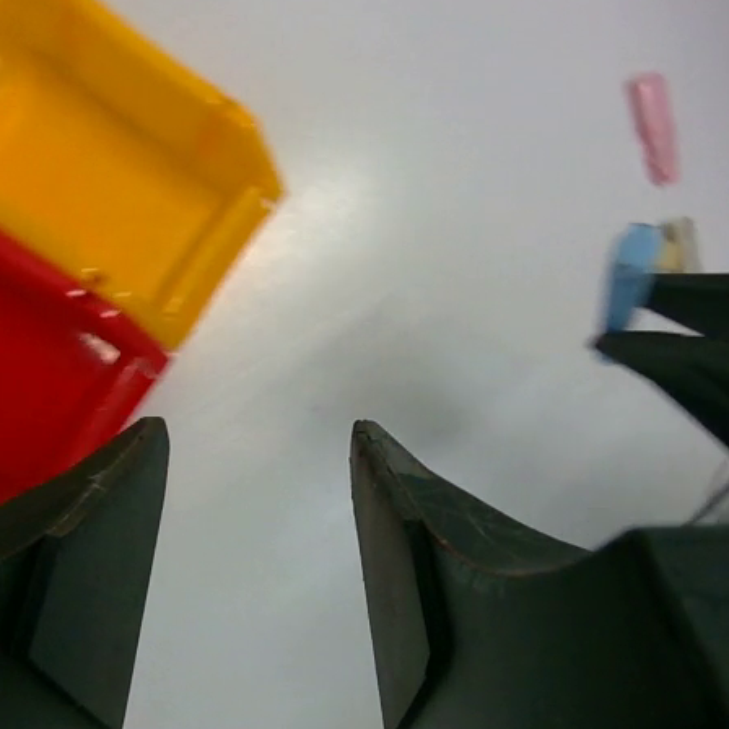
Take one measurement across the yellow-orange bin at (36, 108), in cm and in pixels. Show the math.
Actual span ≈ 12.0 cm
Opposite edges: (15, 237), (149, 44)
Span in pixels = √((149 - 15)² + (237 - 44)²) = 235 px
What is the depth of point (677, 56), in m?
0.503
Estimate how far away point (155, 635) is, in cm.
38.8
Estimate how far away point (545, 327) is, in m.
0.468
